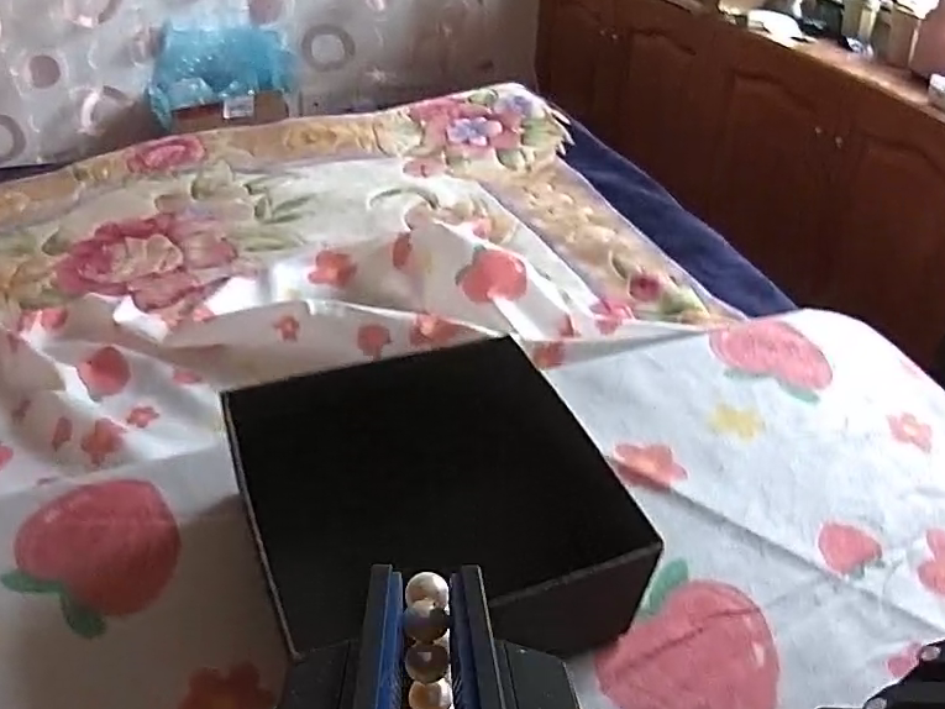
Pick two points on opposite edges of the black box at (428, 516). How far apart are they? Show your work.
Actual size ≈ 14.6 cm
Edges: (259, 551), (616, 478)
Size in pixels = √((616 - 259)² + (551 - 478)²) = 364 px
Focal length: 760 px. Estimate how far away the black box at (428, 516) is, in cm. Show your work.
Distance from the camera = focal length · actual size / size in pixels = 760 · 14.6 / 364 = 30.5 cm
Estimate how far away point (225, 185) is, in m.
1.191
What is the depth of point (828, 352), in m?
0.431
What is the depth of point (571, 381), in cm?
40.0
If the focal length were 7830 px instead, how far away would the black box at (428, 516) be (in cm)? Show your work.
Distance from the camera = focal length · actual size / size in pixels = 7830 · 14.6 / 364 = 314.1 cm
